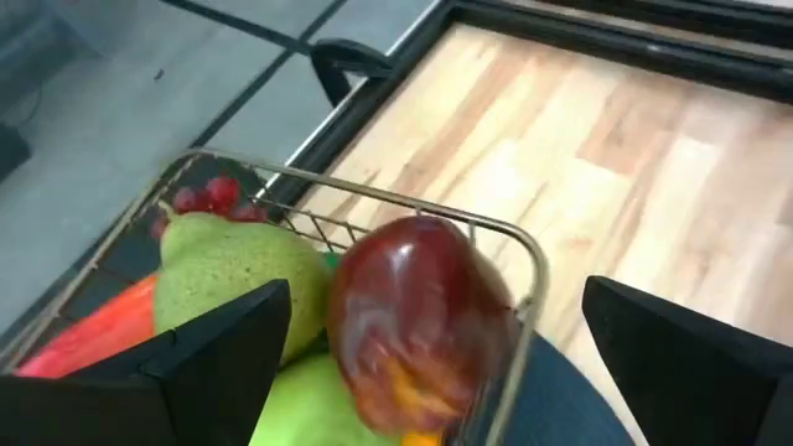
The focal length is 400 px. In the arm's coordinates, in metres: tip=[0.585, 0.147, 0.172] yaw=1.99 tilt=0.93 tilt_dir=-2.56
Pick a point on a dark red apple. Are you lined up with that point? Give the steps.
Dark red apple: pixel (415, 309)
Where the gripper would land if lowered vertically: (448, 328)
Offset right in the image ≈ -0.010 m
Offset up in the image ≈ 0.007 m
Image right, in the arm's axes = (cos(yaw), sin(yaw)) = (cos(1.99), sin(1.99)) = (-0.407, 0.913)
Image up, in the arm's axes = (-sin(yaw), cos(yaw)) = (-0.913, -0.407)
Move = offset right · image right + offset up · image up = -0.010 · (-0.407, 0.913) + 0.007 · (-0.913, -0.407) = (-0.002, -0.012) m
Goal = tip + move = (0.585, 0.147) + (-0.002, -0.012) = (0.583, 0.135) m
Length of the move = √((-0.002)² + (-0.012)²) = 0.012 m
Lined up (within 0.02 m)? 0.012 < 0.02, so yes
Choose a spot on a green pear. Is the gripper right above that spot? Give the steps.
Green pear: pixel (236, 268)
Where the gripper would land if lowered vertically: (448, 328)
Offset right in the image ≈ -0.084 m
Offset up in the image ≈ 0.030 m
Image right, in the arm's axes = (cos(yaw), sin(yaw)) = (cos(1.99), sin(1.99)) = (-0.407, 0.913)
Image up, in the arm's axes = (-sin(yaw), cos(yaw)) = (-0.913, -0.407)
Move = offset right · image right + offset up · image up = -0.084 · (-0.407, 0.913) + 0.030 · (-0.913, -0.407) = (0.007, -0.089) m
Goal = tip + move = (0.585, 0.147) + (0.007, -0.089) = (0.592, 0.058) m
Length of the move = √(0.007² + (-0.089)²) = 0.089 m
Lined up (within 0.02 m)? 0.089 ≥ 0.02, so no
